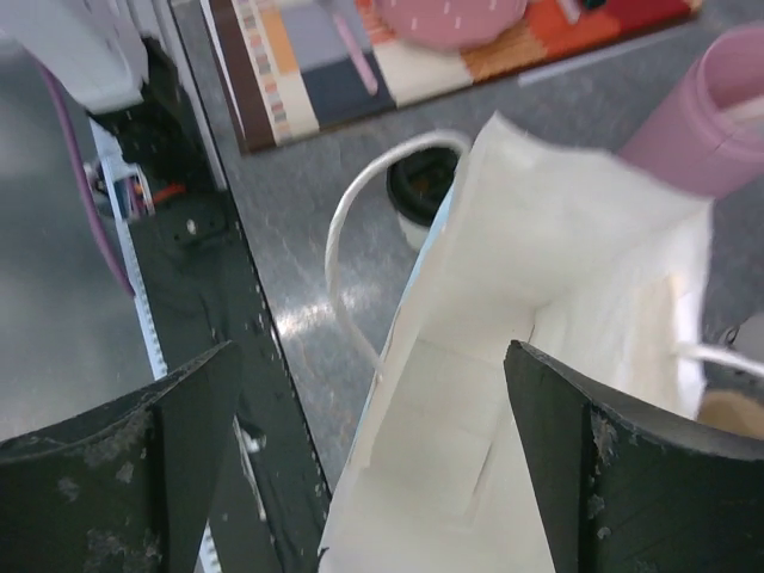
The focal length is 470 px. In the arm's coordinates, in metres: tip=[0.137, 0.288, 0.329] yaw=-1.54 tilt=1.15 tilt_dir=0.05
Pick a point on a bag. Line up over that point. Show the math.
Bag: pixel (527, 265)
Spot straight below the gripper: (391, 399)
Gap right in the image ≈ 0.107 m
Gap up in the image ≈ 0.094 m
Image right, in the arm's axes = (cos(yaw), sin(yaw)) = (cos(-1.54), sin(-1.54)) = (0.031, -1.000)
Image up, in the arm's axes = (-sin(yaw), cos(yaw)) = (1.000, 0.031)
Move = gap right × image right + gap up × image up = 0.107 × (0.031, -1.000) + 0.094 × (1.000, 0.031) = (0.097, -0.104) m
New position = tip + move = (0.137, 0.288) + (0.097, -0.104) = (0.234, 0.184) m
Distance to move = √(0.097² + (-0.104)²) = 0.142 m
Lined up to begin with (within 0.02 m)? 0.142 ≥ 0.02, so no
